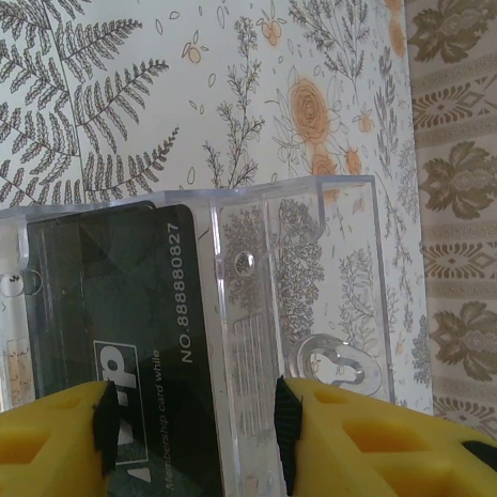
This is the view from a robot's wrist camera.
end effector tip to the black VIP card seen at (122, 320) distance: 2.5 centimeters
